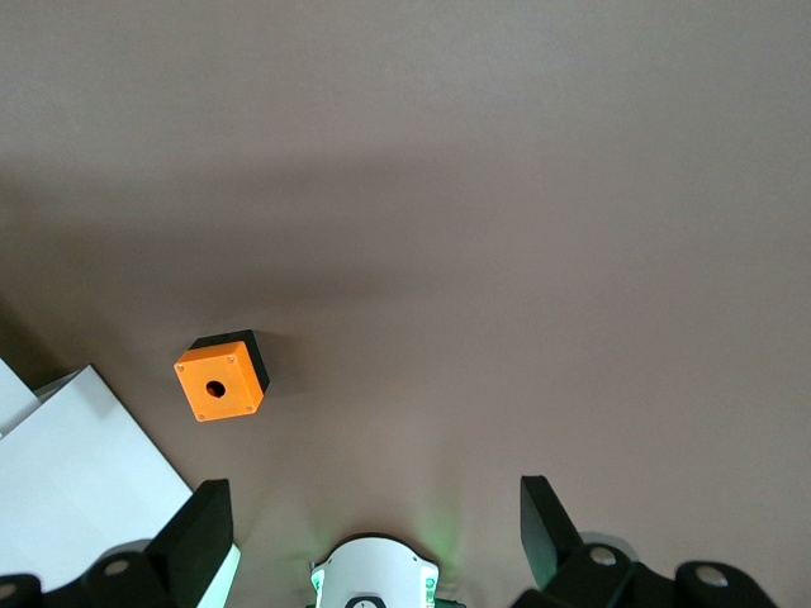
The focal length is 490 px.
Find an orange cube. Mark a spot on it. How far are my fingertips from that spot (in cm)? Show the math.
Where the fingertips would meet: at (376, 484), depth ≈ 16.4 cm
Orange cube: at (221, 379), depth ≈ 53.4 cm
Forward = object depth − fingertip depth = 53.4 − 16.4 = 37.0 cm
Right of the fingertips ≈ -19.3 cm
Down from the fingertips ≈ 2.0 cm
Distance = √(forward² + right² + down²) = √(37.0² + (-19.3)² + 2.0²) = 41.8 cm
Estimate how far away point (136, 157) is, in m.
0.51
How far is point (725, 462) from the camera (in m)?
0.65
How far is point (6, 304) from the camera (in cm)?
57.0
